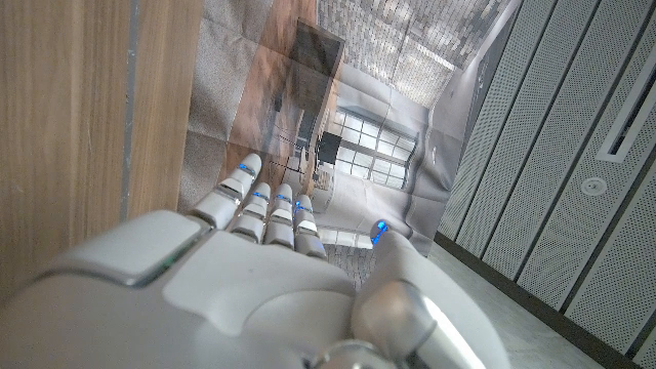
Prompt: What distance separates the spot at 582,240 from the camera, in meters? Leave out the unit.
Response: 0.977

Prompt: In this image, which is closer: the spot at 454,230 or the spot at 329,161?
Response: spot at 329,161

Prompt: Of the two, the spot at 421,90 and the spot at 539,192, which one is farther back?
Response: spot at 539,192

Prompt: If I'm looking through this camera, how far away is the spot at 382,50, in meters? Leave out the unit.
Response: 0.601

